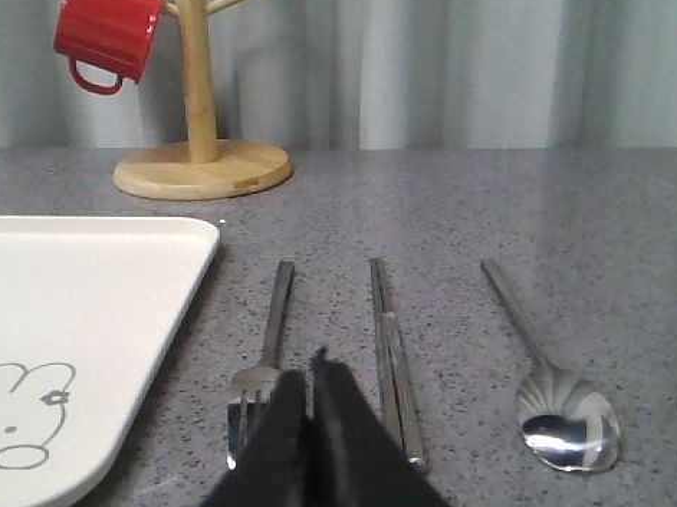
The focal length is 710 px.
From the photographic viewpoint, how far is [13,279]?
0.398m

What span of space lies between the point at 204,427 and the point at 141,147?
458 millimetres

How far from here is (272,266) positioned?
1.383 feet

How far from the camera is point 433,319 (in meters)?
0.362

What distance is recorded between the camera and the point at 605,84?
644mm

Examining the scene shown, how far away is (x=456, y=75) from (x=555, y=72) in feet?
0.280

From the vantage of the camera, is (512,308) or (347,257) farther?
(347,257)

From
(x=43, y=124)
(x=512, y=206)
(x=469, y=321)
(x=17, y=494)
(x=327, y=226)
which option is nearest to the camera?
(x=17, y=494)

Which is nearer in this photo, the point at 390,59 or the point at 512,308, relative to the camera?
the point at 512,308

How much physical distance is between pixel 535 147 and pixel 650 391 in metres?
0.392

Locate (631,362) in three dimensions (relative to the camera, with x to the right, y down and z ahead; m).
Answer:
(0.130, 0.048, 0.327)

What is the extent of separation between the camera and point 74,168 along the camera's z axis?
1.996ft

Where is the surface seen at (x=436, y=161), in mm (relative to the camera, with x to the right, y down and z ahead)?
(86, -81, 626)

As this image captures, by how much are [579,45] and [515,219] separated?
0.741ft

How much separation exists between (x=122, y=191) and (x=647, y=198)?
1.294 feet

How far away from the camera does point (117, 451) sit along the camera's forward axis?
0.827ft

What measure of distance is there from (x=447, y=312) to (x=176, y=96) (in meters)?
0.414

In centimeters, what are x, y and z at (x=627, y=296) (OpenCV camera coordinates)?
(15.2, 2.2, 38.6)

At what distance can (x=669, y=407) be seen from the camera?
0.973 ft

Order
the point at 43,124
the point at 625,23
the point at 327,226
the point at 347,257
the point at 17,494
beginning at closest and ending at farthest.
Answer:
1. the point at 17,494
2. the point at 347,257
3. the point at 327,226
4. the point at 625,23
5. the point at 43,124

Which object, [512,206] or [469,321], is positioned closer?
[469,321]

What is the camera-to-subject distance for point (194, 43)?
1.794 feet

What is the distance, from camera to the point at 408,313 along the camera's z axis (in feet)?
1.205
